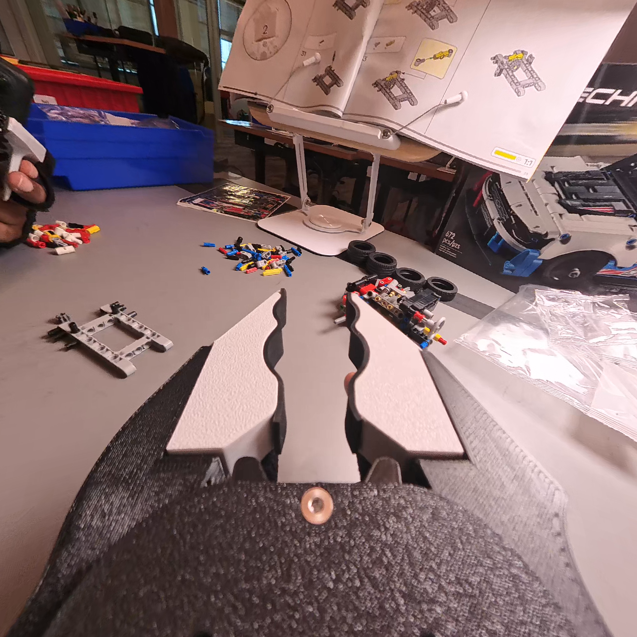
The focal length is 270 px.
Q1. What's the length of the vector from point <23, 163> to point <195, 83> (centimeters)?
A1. 466.5 centimeters

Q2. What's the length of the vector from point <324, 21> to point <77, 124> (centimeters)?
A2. 40.3 centimeters

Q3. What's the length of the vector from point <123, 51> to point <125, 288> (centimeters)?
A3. 361.0 centimeters

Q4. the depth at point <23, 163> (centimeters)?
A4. 23.1 centimeters

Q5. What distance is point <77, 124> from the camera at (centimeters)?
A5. 41.8 centimeters

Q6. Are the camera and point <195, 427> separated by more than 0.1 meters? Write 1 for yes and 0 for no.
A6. 0

